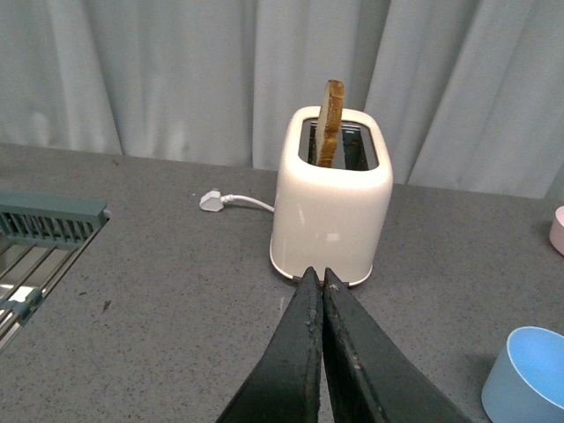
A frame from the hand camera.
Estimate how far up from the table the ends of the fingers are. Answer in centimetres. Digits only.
26.8
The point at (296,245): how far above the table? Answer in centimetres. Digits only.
7.1
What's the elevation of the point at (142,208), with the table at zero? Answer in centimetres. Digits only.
0.0
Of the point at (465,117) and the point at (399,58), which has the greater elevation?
point at (399,58)
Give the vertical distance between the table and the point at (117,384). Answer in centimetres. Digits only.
0.0
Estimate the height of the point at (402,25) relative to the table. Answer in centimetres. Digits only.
27.4
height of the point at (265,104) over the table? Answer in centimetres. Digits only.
13.1
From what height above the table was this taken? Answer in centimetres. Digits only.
34.2
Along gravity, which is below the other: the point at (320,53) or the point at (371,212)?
point at (371,212)
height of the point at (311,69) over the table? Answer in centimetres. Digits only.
19.9
